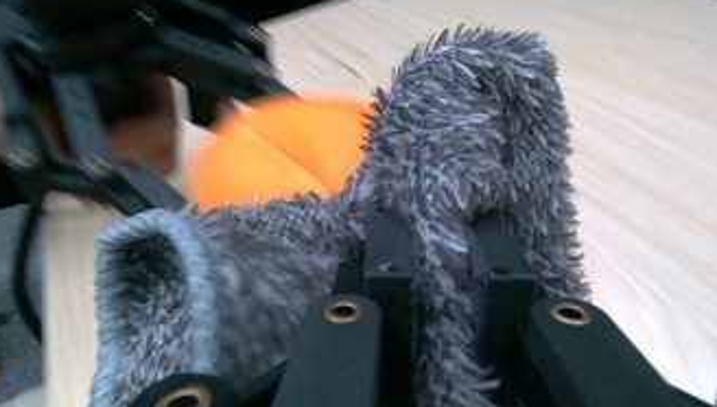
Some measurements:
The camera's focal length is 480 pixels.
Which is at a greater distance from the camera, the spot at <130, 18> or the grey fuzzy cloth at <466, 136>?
spot at <130, 18>
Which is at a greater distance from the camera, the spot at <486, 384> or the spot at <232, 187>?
spot at <232, 187>
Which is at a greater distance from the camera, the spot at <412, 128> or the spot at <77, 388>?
spot at <77, 388>
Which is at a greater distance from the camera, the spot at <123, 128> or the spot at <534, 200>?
spot at <123, 128>
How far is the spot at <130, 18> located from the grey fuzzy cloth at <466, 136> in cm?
19.4
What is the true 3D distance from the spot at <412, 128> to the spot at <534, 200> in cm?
3.0
